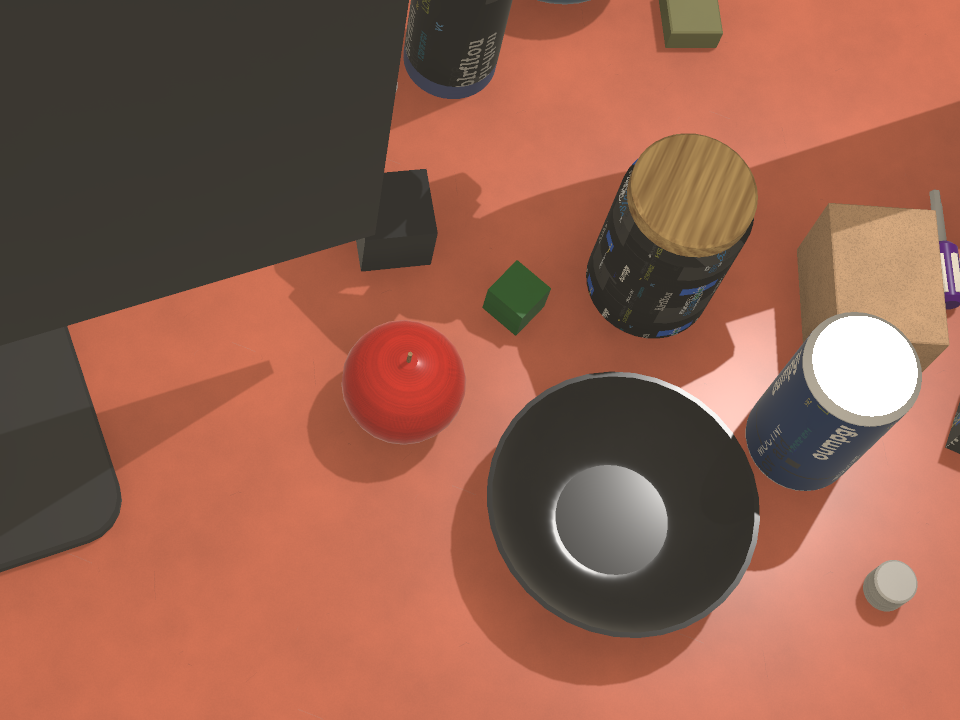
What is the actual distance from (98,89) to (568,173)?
43.9 cm

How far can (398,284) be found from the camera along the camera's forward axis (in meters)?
1.01

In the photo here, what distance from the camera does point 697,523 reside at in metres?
0.96

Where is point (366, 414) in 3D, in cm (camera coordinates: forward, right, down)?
(92.6, -6.3, 3.0)

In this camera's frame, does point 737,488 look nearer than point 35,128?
No

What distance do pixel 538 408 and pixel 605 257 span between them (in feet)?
0.32

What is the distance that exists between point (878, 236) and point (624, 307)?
0.16 m

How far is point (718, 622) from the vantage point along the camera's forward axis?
95.3 cm

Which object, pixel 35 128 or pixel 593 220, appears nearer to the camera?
pixel 35 128

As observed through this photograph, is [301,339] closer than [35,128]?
No

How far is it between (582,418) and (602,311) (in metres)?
0.07

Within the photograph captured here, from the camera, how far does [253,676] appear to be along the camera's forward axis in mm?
909

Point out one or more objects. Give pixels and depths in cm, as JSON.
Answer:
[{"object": "jar", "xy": [671, 235], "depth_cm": 89.9}, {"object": "cube", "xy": [516, 297], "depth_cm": 98.4}]

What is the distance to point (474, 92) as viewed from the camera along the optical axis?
106.2cm

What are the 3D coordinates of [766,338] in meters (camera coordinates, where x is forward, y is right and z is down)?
(1.025, 0.176, -0.013)

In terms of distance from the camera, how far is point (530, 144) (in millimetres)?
1056

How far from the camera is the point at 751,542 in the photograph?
931 mm

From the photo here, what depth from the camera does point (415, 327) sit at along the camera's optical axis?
935mm
